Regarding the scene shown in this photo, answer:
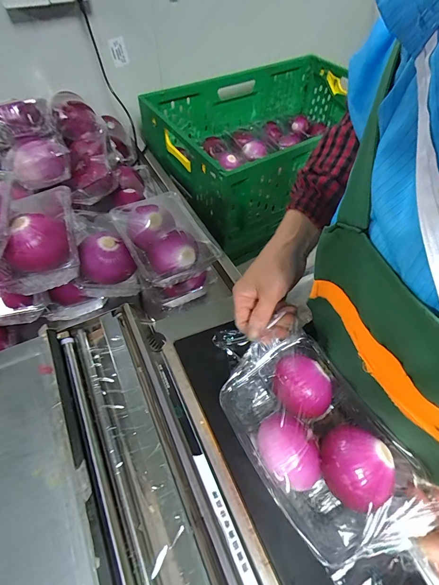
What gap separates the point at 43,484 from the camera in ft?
0.947

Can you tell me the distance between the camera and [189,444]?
0.355 meters

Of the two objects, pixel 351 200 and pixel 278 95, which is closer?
pixel 351 200

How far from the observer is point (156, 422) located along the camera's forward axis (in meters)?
0.315

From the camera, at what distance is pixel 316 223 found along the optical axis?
14.70 inches

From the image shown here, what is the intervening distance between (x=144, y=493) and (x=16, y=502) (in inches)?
4.29

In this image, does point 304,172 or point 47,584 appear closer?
point 47,584

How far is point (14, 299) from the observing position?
47.4 centimetres

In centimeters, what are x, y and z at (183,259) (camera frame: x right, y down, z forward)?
(-5.4, -5.0, 48.3)

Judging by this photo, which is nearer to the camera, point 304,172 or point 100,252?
point 304,172

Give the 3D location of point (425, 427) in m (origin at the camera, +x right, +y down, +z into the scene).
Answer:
(0.147, 0.097, 0.228)

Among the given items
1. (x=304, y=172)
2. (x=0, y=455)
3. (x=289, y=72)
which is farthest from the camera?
(x=289, y=72)

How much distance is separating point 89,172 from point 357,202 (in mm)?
625

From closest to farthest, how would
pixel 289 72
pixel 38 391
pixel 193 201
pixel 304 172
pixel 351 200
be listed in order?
pixel 351 200, pixel 38 391, pixel 304 172, pixel 193 201, pixel 289 72

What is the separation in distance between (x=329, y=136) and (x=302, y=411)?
0.317 metres

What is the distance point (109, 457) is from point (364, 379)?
0.259 meters

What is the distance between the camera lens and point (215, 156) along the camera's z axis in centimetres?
105.9

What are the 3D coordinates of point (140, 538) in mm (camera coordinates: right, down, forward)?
(-67, 209, 270)

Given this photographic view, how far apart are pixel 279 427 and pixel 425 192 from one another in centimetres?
24.0

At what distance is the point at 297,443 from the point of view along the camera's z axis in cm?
30.0

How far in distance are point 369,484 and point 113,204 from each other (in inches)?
28.03

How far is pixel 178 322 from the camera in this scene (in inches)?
18.95

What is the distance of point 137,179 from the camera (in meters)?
0.802
